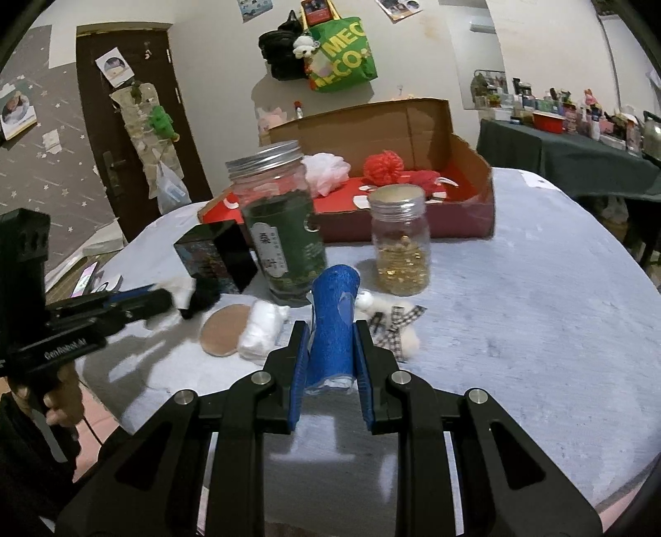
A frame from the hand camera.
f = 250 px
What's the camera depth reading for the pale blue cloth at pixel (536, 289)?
15.1 centimetres

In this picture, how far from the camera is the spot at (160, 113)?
108.1 centimetres

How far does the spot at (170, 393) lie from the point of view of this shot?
14.9 centimetres

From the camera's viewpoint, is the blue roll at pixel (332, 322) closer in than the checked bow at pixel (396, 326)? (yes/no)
yes

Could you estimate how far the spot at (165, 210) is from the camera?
125.2 centimetres

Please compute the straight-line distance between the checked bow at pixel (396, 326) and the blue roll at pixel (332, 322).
5.2 centimetres

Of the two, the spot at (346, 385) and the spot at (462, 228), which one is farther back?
the spot at (462, 228)

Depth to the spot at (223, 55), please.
110.5 centimetres

